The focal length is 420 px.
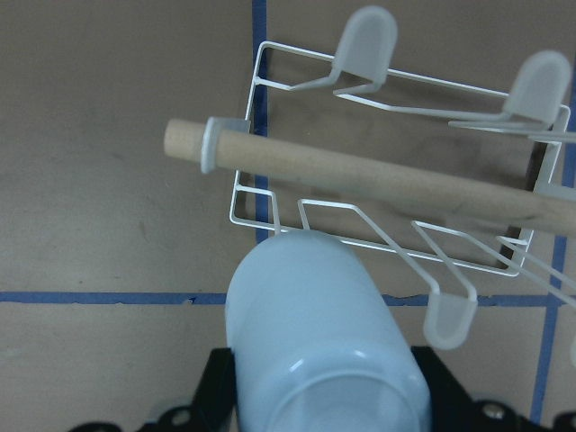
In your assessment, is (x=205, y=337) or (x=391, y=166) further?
(x=205, y=337)

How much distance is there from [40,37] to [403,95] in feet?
0.878

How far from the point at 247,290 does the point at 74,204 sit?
0.735 feet

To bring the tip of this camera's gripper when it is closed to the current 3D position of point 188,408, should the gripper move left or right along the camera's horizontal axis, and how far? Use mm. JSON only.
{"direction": "left", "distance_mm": 39}

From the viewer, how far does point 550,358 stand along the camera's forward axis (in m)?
0.354

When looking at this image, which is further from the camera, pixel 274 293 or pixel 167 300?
pixel 167 300

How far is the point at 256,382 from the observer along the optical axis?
124 millimetres

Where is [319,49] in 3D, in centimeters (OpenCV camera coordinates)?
(2.2, -12.1, 30.3)

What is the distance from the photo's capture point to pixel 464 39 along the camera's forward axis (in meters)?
0.303

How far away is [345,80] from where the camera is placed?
0.307 m

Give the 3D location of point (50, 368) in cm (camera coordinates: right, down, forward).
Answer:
(-20.2, 12.9, 35.2)

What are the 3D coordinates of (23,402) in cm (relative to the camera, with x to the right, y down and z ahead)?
(-22.9, 16.1, 35.8)

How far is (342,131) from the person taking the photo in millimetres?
315

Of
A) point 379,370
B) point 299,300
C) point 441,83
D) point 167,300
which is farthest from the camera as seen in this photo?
point 167,300

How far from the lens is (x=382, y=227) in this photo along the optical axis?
0.330 metres

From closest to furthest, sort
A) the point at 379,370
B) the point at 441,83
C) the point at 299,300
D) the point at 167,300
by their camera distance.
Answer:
the point at 379,370
the point at 299,300
the point at 441,83
the point at 167,300

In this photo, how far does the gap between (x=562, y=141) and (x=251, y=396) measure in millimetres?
303

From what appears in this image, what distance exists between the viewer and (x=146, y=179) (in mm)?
321

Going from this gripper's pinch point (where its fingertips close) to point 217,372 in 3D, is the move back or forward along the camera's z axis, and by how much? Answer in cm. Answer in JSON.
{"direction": "back", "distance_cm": 2.6}

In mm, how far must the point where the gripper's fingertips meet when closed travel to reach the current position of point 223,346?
207

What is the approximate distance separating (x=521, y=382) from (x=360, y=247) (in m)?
0.187

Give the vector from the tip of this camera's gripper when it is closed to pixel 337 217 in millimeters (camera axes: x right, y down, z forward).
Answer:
(26, -57, 168)

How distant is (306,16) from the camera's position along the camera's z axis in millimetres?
299

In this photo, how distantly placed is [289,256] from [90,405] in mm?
298

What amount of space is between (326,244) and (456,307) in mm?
61

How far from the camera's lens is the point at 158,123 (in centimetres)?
31.3

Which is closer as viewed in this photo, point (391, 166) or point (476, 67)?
point (391, 166)
